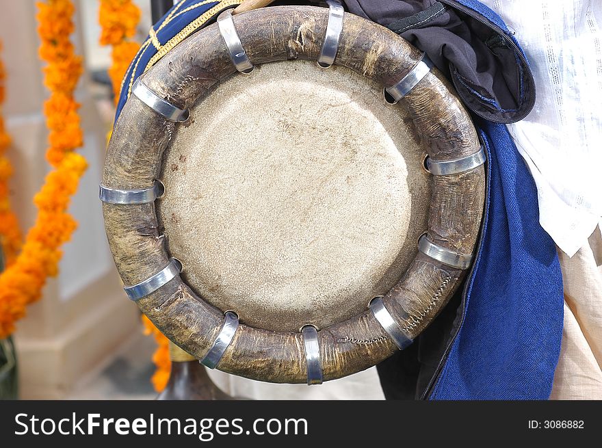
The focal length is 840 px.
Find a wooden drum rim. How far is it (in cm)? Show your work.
Location: (187, 91)
Edge pixels: (102, 181), (483, 203)
Span in pixels = √((483 − 102)² + (203 − 181)²) = 382 px
Physical span ≈ 27.8 cm
Distance = focal length × physical span ÷ span in pixels = 840 × 27.8 ÷ 382 = 61.1 cm
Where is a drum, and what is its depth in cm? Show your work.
Location: (292, 195)
Edge pixels: (114, 252), (475, 135)
Span in pixels = √((475 − 114)² + (252 − 135)²) = 379 px
Physical span ≈ 28.1 cm
Distance = focal length × physical span ÷ span in pixels = 840 × 28.1 ÷ 379 = 62.3 cm
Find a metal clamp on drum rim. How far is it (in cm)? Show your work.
Location: (234, 42)
Edge pixels: (221, 13), (246, 73)
Span in pixels = √((246 − 221)² + (73 − 13)²) = 65 px
Physical span ≈ 4.6 cm
Distance = focal length × physical span ÷ span in pixels = 840 × 4.6 ÷ 65 = 59.4 cm
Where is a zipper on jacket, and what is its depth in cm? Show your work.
Location: (467, 281)
Edge pixels: (426, 398), (490, 150)
Span in pixels = √((490 − 426)² + (398 − 150)²) = 256 px
Physical span ≈ 19.1 cm
Distance = focal length × physical span ÷ span in pixels = 840 × 19.1 ÷ 256 = 62.7 cm
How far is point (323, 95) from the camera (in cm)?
61.2
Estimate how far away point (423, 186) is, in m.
0.627
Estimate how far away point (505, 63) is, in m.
0.626
